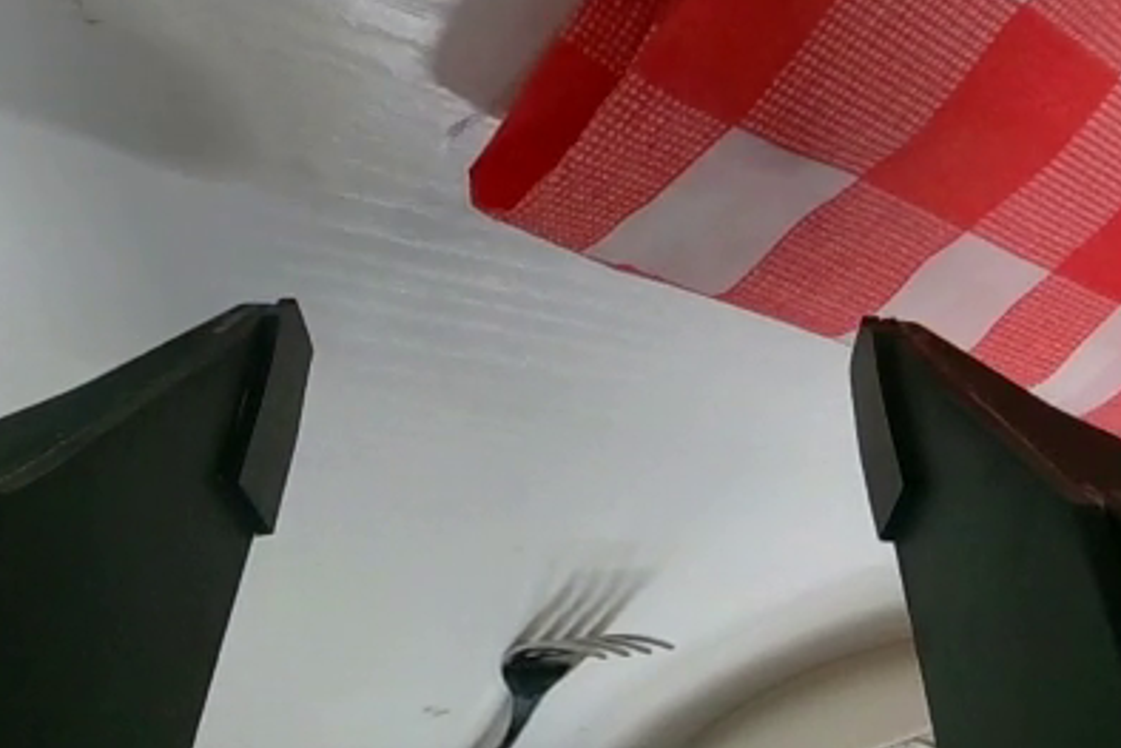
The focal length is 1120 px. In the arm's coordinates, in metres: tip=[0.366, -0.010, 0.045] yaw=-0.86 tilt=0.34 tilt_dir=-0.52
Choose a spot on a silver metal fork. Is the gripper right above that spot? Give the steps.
Silver metal fork: pixel (570, 635)
Where the gripper would land: (513, 184)
Offset right in the picture: about 0.006 m
Offset up in the picture: about -0.172 m
Picture right, in the arm's axes = (cos(yaw), sin(yaw)) = (cos(-0.86), sin(-0.86)) = (0.652, -0.758)
Picture up, in the arm's axes = (-sin(yaw), cos(yaw)) = (0.758, 0.652)
Move = offset right * picture right + offset up * picture up = 0.006 * (0.652, -0.758) + (-0.172) * (0.758, 0.652) = (-0.126, -0.117) m
Goal = tip + move = (0.366, -0.010) + (-0.126, -0.117) = (0.240, -0.127) m
Distance to move = sqrt((-0.126)^2 + (-0.117)^2) = 0.172 m
Lined up (within 0.02 m)? 0.172 >= 0.02, so no
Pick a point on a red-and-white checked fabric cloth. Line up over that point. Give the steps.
Red-and-white checked fabric cloth: pixel (1082, 32)
Where the gripper would land: (513, 184)
Offset right in the picture: about 0.081 m
Offset up in the picture: about 0.022 m
Picture right, in the arm's axes = (cos(yaw), sin(yaw)) = (cos(-0.86), sin(-0.86)) = (0.652, -0.758)
Picture up, in the arm's axes = (-sin(yaw), cos(yaw)) = (0.758, 0.652)
Move = offset right * picture right + offset up * picture up = 0.081 * (0.652, -0.758) + 0.022 * (0.758, 0.652) = (0.069, -0.047) m
Goal = tip + move = (0.366, -0.010) + (0.069, -0.047) = (0.435, -0.057) m
Distance to move = sqrt(0.069^2 + (-0.047)^2) = 0.083 m
Already lined up (within 0.02 m)? 0.083 >= 0.02, so no
